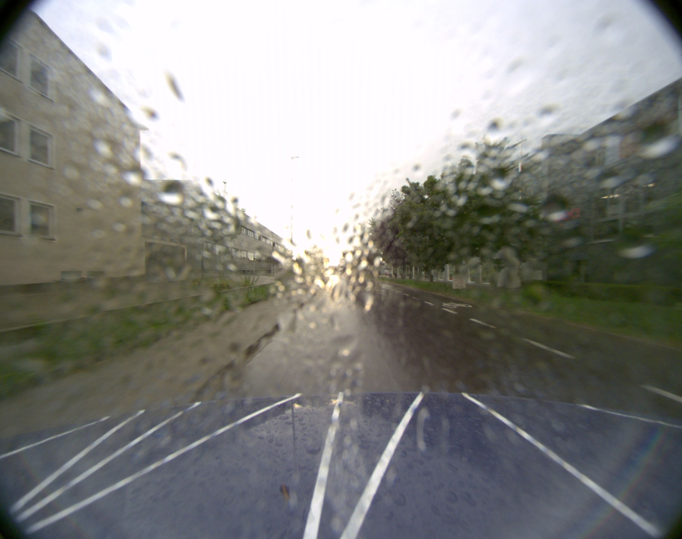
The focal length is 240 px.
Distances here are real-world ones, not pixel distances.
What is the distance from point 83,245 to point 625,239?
28655 mm

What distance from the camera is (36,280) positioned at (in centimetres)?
1090

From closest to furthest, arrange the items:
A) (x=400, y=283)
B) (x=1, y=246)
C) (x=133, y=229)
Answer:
(x=1, y=246), (x=133, y=229), (x=400, y=283)

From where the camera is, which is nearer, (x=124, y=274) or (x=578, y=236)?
(x=578, y=236)

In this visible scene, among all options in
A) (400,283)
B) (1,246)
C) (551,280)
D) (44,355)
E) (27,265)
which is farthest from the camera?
(400,283)

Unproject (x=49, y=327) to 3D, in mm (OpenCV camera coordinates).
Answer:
(-5250, 997, 4297)

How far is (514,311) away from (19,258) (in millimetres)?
19966

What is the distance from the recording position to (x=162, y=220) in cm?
2557

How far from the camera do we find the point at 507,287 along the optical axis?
59.2ft

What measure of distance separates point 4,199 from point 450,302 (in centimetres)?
1982

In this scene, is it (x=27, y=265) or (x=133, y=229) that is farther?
(x=133, y=229)

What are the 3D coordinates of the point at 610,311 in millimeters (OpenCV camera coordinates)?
(7745, 1136, 6932)

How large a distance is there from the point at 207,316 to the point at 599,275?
17.4 meters

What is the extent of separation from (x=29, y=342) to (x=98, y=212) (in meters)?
14.8

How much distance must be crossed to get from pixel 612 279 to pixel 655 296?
2.79 m

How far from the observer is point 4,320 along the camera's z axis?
4837 millimetres

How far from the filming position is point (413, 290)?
1815 centimetres

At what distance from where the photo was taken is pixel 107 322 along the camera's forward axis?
4463mm

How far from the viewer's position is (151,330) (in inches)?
215

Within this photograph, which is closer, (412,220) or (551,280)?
(412,220)

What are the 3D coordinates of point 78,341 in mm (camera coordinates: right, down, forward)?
(-4341, 1141, 3933)

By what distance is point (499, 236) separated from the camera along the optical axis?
1135cm

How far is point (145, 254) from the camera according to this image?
17.2 metres
